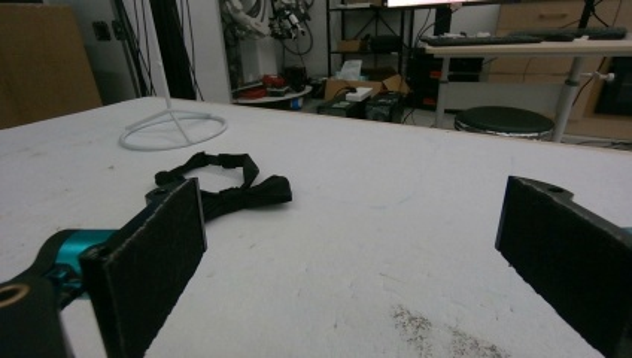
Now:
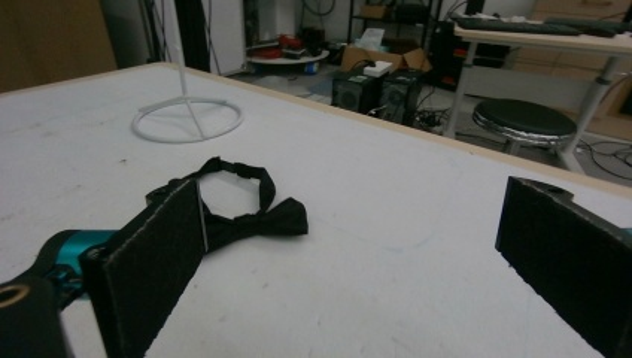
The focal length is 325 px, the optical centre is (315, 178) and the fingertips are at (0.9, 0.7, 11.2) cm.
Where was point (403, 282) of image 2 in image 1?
[388, 231]
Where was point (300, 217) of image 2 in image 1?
[284, 186]
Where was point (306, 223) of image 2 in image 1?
[290, 192]
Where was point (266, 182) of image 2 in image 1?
[249, 165]
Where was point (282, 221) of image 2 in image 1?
[267, 192]
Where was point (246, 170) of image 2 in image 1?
[230, 160]
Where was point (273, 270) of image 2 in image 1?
[259, 234]
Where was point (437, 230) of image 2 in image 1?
[419, 190]
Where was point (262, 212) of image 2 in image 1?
[247, 185]
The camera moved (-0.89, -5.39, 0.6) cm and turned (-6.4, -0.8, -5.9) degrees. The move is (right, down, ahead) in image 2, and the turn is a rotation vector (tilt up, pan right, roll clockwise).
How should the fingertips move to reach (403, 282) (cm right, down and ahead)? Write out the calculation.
Same point in image 1: (388, 231)
Lens distortion: small
With the camera's turn undone = (388, 231) rotated by (6.4, 0.8, 5.9) degrees = (388, 202)
Parallax in y = 202 - 282 = -80 px
Pixels from centre = 202 - 178 = 24 px
Depth = (focal length * move down - pixels from centre * move ahead) / parallax = (325 * (-5.39) - 24 * 0.6) / (-80) = (-1751.75 - 14.4) / (-80) = -1766.15 / (-80) = 22.1 cm
Right of the camera = (x - centre x) * depth / focal length = (403 - 315) * 22.1 / 325 = 6.0 cm
Down from the camera = (y - centre y) * depth / focal length = (282 - 178) * 22.1 / 325 = 7.1 cm
Offset = (right, down, depth) - fingertips = (6.0, 7.1, 22.1) - (0.9, 0.7, 11.2) = (5.1, 6.4, 10.9) cm
Would the fingertips close on that exact spot? no
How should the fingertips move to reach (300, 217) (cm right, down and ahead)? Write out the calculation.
Same point in image 1: (284, 186)
Lens distortion: small
With the camera's turn undone = (284, 186) rotated by (6.4, 0.8, 5.9) degrees = (290, 147)
Parallax in y = 147 - 217 = -70 px
Pixels from centre = 147 - 178 = -31 px
Depth = (focal length * move down - pixels from centre * move ahead) / parallax = (325 * (-5.39) - (-31) * 0.6) / (-70) = (-1751.75 - (-18.6)) / (-70) = -1733.15 / (-70) = 24.8 cm
Right of the camera = (x - centre x) * depth / focal length = (300 - 315) * 24.8 / 325 = -1.1 cm
Down from the camera = (y - centre y) * depth / focal length = (217 - 178) * 24.8 / 325 = 3.0 cm
Offset = (right, down, depth) - fingertips = (-1.1, 3.0, 24.8) - (0.9, 0.7, 11.2) = (-2.0, 2.3, 13.6) cm
Would the fingertips close on that exact spot? no
